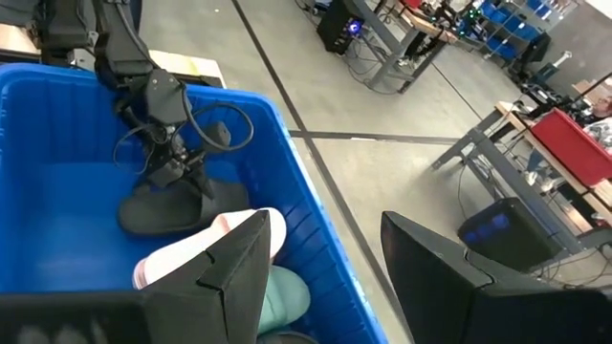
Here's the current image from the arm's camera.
Between the spot at (452, 182) and the spot at (95, 146), what's closest to the camera?

spot at (95, 146)

Between the spot at (136, 192) and the spot at (251, 67), what's closest to the camera?

spot at (136, 192)

Between the spot at (502, 17) and the spot at (319, 71), what's closest to the camera?

spot at (319, 71)

